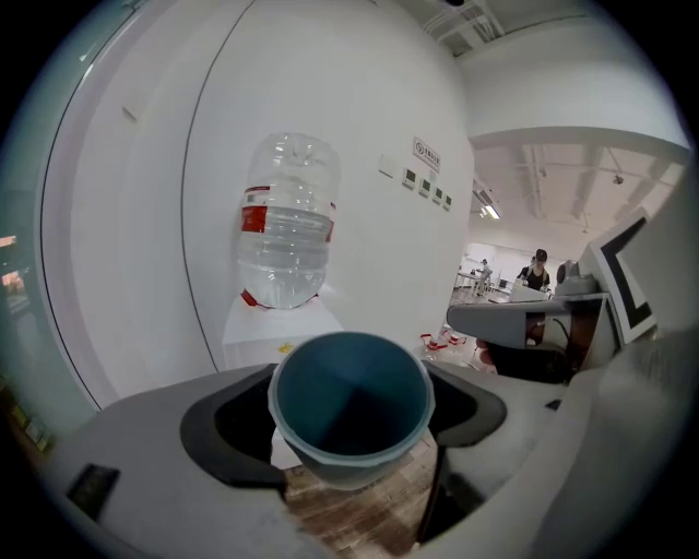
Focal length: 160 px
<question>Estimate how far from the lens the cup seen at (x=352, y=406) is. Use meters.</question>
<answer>approximately 0.104 meters</answer>
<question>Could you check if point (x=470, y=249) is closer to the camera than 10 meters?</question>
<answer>yes</answer>
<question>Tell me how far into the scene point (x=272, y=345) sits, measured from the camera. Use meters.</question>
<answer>approximately 0.339 meters</answer>
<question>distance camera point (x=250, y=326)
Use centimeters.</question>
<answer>approximately 35.1 centimeters</answer>
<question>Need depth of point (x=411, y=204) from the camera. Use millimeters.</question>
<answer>approximately 816 millimeters</answer>
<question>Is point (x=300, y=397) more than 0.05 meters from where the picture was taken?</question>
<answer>yes</answer>
